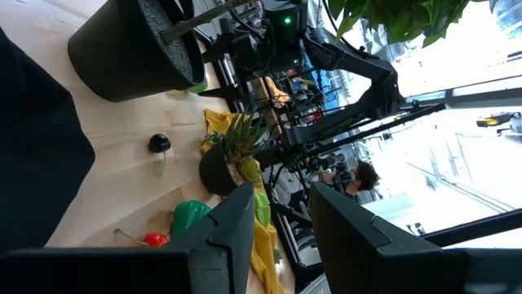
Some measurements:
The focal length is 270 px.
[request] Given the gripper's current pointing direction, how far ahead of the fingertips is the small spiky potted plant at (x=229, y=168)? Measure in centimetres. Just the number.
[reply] 28.6
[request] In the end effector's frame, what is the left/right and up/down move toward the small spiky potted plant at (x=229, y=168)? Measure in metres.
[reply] left: 0.063, down: 0.116
